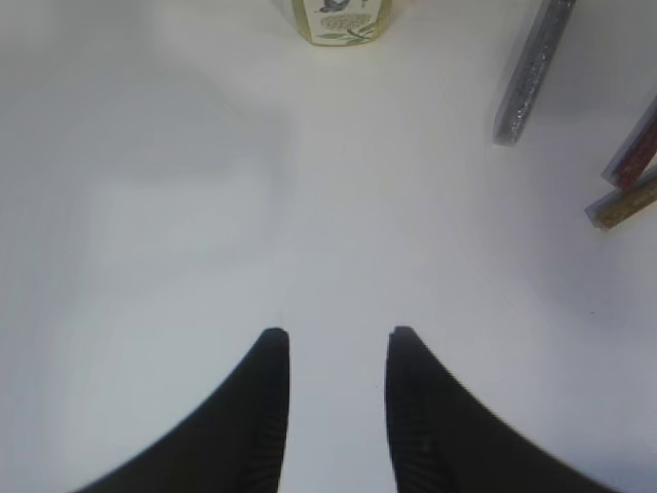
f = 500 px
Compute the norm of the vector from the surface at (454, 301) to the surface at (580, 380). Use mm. 99 mm
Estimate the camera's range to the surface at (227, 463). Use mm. 67 mm
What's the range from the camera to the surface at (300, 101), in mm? 338 mm
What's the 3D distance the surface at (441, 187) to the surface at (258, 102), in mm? 136 mm
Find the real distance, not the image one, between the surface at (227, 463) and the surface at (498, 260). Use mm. 299 mm
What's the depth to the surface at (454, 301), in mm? 341 mm
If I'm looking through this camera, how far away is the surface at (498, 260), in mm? 338 mm
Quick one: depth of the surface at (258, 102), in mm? 339 mm
